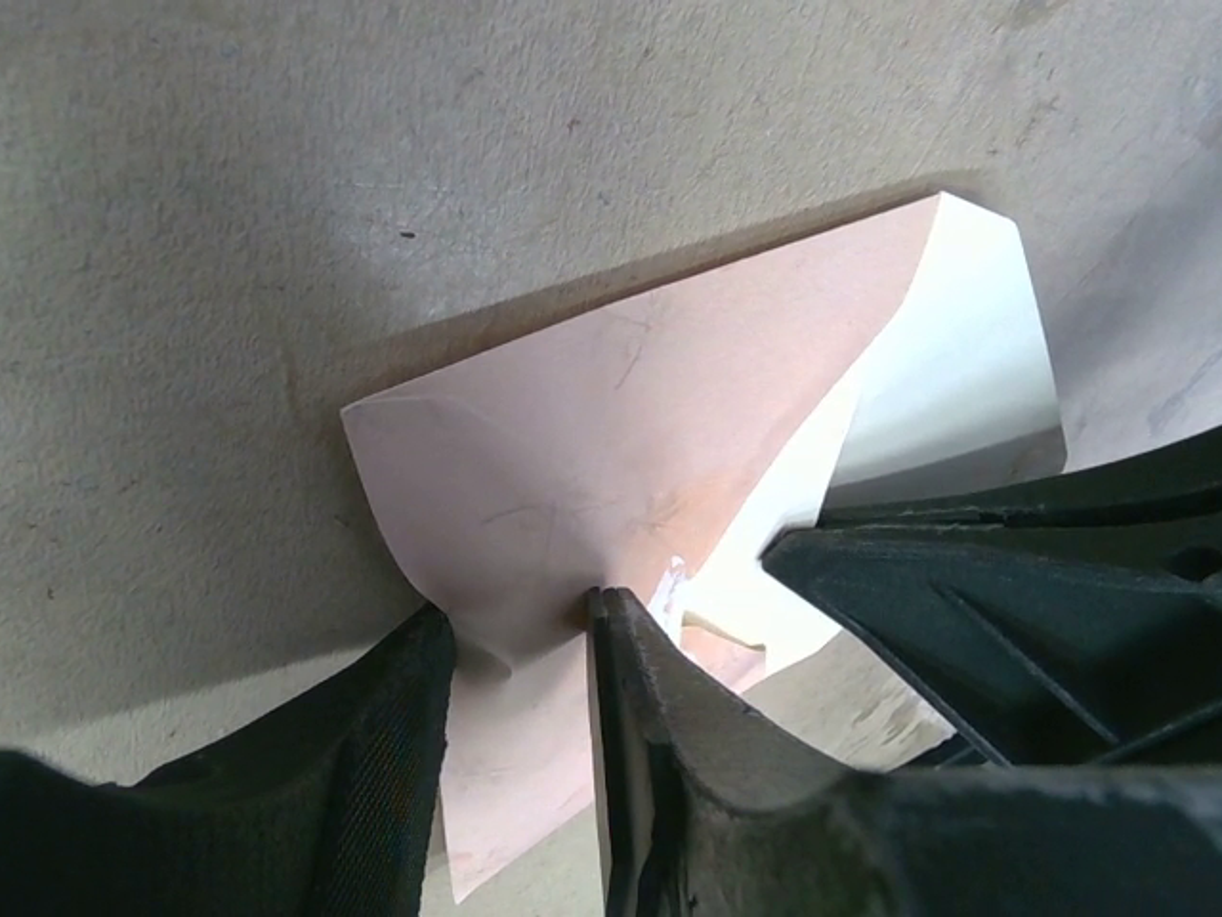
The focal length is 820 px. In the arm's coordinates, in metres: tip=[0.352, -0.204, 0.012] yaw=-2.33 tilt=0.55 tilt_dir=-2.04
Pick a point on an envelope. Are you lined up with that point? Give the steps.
Envelope: at (608, 457)
Spot straight below the gripper: (514, 580)
Offset right in the picture ≈ 0.019 m
Offset up in the picture ≈ 0.022 m
Picture right, in the arm's axes = (cos(yaw), sin(yaw)) = (cos(-2.33), sin(-2.33)) = (-0.688, -0.725)
Picture up, in the arm's axes = (-sin(yaw), cos(yaw)) = (0.725, -0.688)
Move = offset right × picture right + offset up × picture up = 0.019 × (-0.688, -0.725) + 0.022 × (0.725, -0.688) = (0.003, -0.029) m
New position = tip + move = (0.352, -0.204) + (0.003, -0.029) = (0.355, -0.233) m
Distance to move = √(0.003² + (-0.029)²) = 0.029 m
Lined up (within 0.02 m)? 0.029 ≥ 0.02, so no
